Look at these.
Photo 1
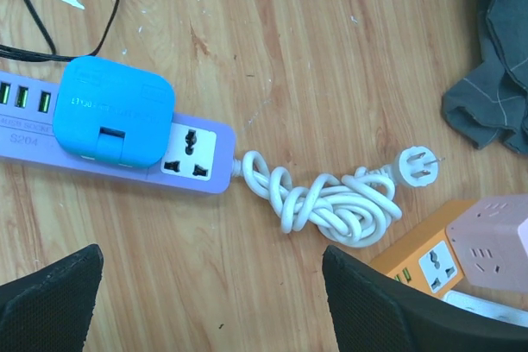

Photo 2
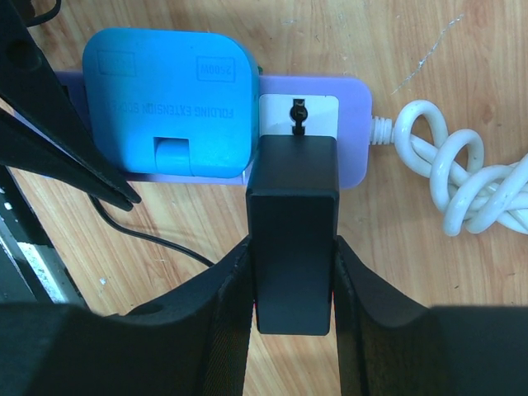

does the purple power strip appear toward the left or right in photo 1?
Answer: Left
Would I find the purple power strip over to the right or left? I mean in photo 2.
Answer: Right
